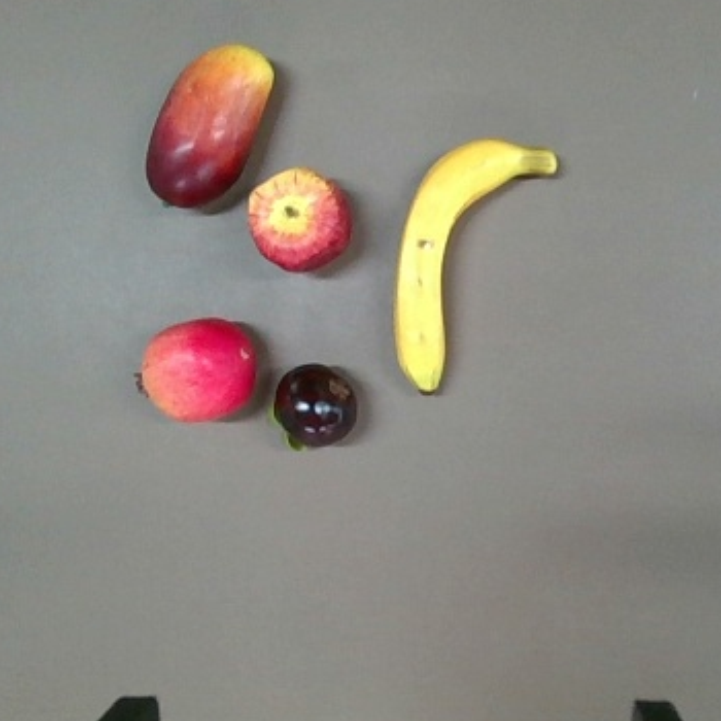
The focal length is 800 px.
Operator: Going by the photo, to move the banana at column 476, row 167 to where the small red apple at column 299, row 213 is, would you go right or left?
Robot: Left
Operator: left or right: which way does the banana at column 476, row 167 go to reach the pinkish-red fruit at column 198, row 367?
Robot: Left
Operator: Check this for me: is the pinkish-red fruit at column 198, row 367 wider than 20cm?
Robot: Nope
